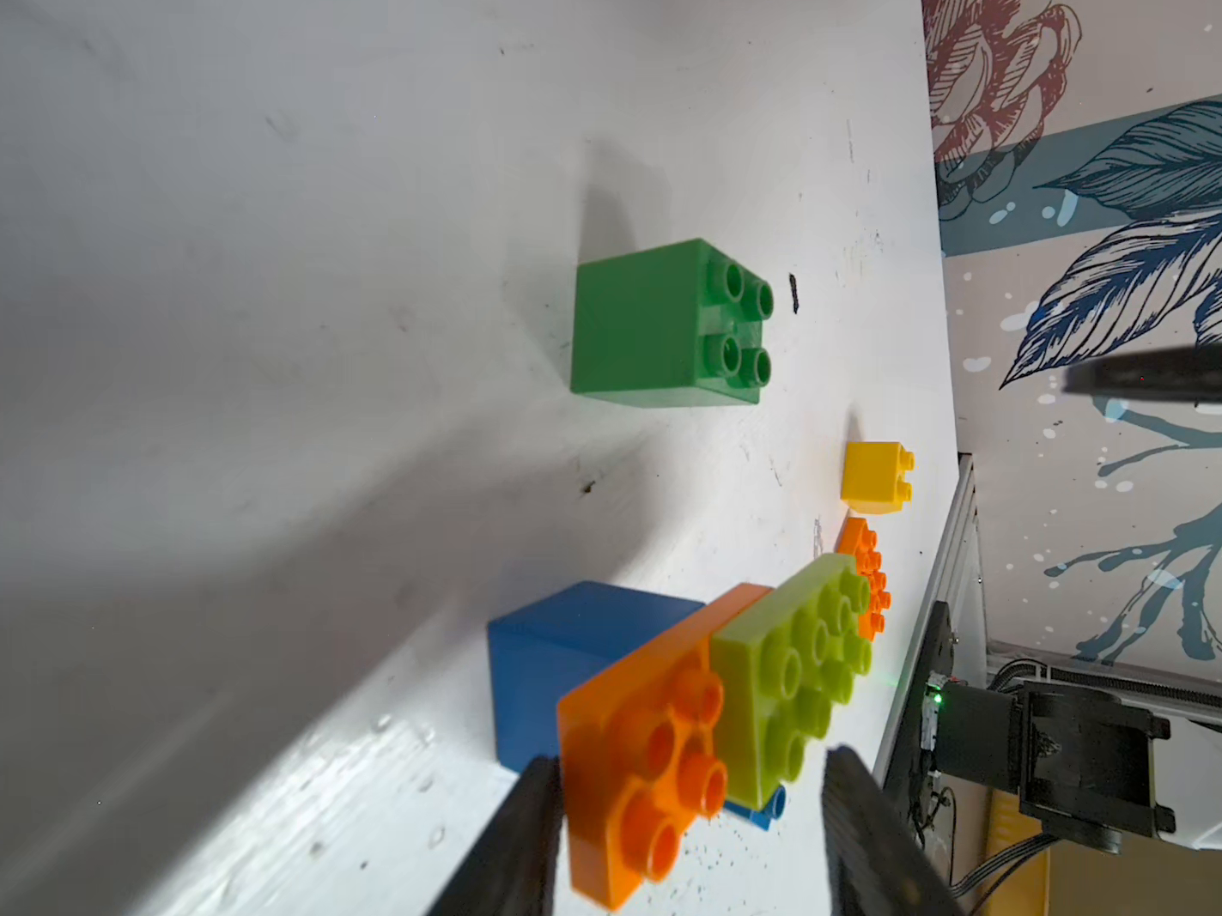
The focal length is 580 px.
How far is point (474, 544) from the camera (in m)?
0.125
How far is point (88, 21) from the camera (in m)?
0.075
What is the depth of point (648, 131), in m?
0.172
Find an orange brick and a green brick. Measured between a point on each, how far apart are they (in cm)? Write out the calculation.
Orange brick: at (641, 768), depth ≈ 9.3 cm
Green brick: at (676, 306), depth ≈ 13.1 cm
Gap in the image plane ≈ 7.8 cm
Depth gap = 13.1 − 9.3 = 3.8 cm
Straight-line distance = √(gap in the image plane² + depth gap²) = √(7.8² + 3.8²) = 8.7 cm
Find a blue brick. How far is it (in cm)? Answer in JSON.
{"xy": [573, 633], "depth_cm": 12.5}
